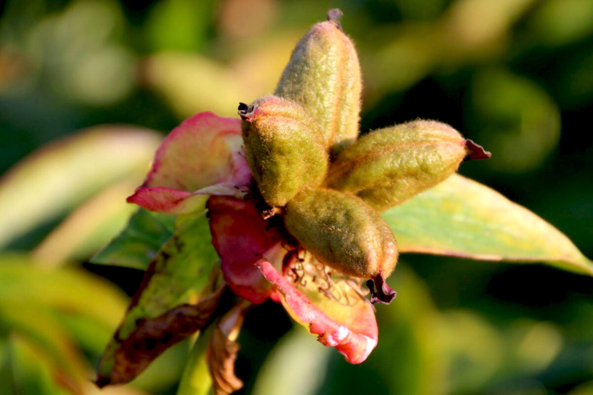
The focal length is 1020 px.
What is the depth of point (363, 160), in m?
0.187
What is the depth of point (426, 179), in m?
0.186
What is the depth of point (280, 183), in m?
0.180
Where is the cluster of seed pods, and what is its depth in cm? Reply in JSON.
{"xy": [338, 160], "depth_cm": 19.1}
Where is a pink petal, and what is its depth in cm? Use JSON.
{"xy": [195, 166], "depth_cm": 20.2}
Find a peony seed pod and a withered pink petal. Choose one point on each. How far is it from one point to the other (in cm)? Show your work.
Peony seed pod: at (401, 162), depth ≈ 18.4 cm
Withered pink petal: at (328, 314), depth ≈ 19.2 cm
Difference across the image ≈ 3.1 cm
Depth difference = 19.2 − 18.4 = 0.8 cm
Distance = √(difference across the image² + depth difference²) = √(3.1² + 0.8²) = 3.2 cm
